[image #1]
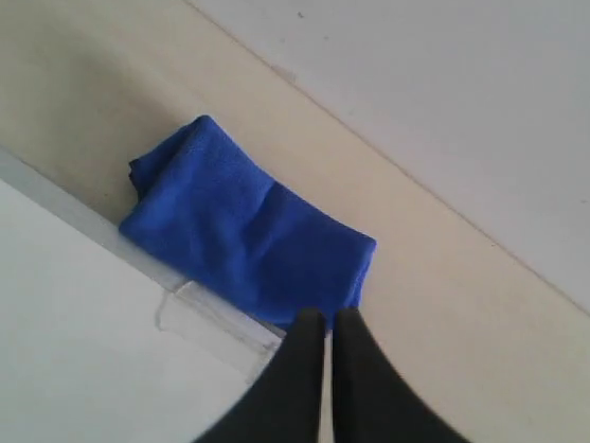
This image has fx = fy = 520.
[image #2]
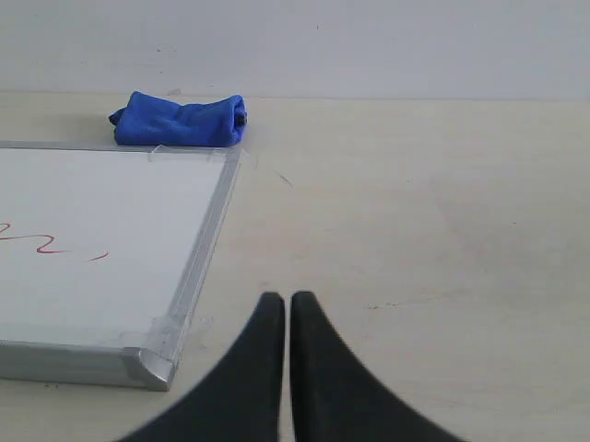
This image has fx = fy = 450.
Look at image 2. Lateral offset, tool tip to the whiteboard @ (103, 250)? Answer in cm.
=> Left by 16.3 centimeters
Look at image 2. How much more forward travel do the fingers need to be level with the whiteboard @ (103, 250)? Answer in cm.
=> Around 25.9 centimeters
